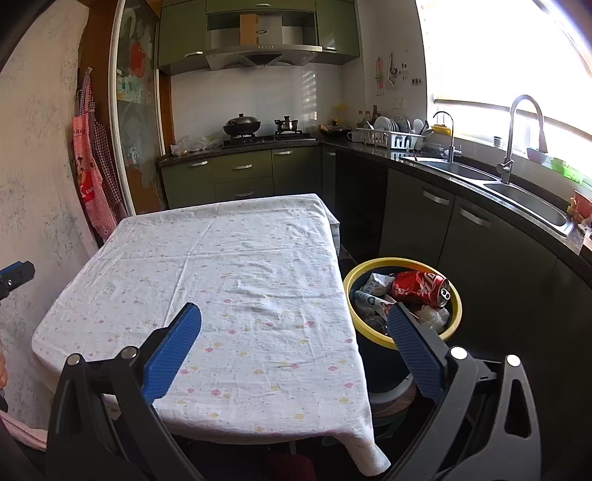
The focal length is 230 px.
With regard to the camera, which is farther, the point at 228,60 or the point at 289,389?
the point at 228,60

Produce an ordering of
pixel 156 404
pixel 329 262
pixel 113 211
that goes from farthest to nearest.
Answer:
pixel 113 211 → pixel 329 262 → pixel 156 404

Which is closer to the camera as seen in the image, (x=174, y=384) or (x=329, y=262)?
(x=174, y=384)

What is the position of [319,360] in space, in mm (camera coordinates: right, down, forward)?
(29, 132, 229)

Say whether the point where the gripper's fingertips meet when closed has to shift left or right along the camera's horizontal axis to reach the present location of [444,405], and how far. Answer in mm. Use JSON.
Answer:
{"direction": "right", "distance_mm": 41}

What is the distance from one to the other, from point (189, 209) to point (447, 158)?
1.264 meters

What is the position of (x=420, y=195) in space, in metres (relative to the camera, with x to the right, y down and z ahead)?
(0.473, -0.176, 0.747)

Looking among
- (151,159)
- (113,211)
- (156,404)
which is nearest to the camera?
(156,404)

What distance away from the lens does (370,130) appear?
134.4 cm

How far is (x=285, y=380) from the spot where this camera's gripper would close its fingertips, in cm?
13.5

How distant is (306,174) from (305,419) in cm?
171.2

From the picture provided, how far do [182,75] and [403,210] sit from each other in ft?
7.085

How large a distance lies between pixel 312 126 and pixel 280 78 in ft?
1.894

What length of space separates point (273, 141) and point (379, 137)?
0.790 metres

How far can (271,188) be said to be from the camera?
172.5 centimetres

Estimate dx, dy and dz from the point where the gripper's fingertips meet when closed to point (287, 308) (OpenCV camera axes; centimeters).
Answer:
(-0.9, 5.4, 17.3)

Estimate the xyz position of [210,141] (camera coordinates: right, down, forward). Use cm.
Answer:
(-73.3, -89.3, 177.7)

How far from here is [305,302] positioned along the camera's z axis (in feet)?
1.021

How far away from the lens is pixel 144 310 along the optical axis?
292 mm

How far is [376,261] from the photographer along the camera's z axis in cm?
45.6

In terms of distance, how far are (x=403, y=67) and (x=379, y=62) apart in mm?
314

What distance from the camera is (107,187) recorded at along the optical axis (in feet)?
3.013

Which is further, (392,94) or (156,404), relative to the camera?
(392,94)

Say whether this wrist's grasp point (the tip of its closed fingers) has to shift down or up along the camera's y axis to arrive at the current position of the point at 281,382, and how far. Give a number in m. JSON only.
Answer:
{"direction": "down", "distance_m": 0.110}

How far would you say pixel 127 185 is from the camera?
96.5 cm

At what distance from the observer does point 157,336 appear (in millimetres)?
75

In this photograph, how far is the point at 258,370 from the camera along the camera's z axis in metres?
0.219
